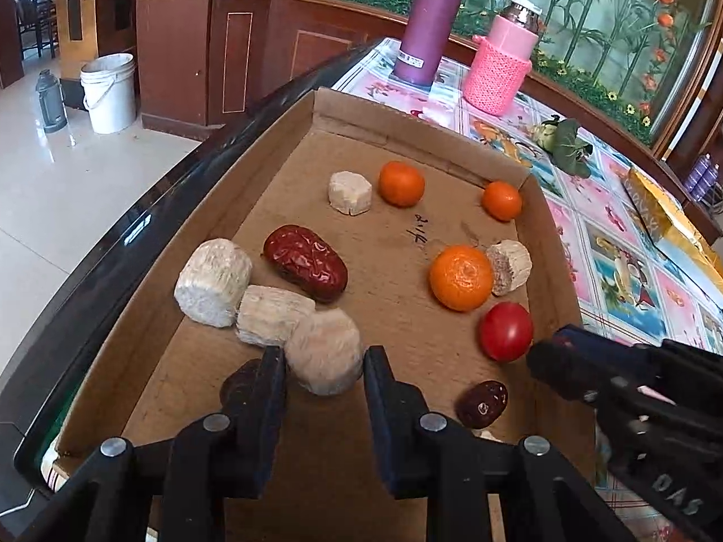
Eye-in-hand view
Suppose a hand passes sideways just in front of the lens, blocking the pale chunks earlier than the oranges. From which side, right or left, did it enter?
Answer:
Left
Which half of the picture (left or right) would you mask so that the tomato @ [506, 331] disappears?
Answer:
Right
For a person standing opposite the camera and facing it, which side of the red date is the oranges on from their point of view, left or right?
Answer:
Left
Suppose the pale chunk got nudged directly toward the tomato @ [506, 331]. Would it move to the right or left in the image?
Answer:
Right
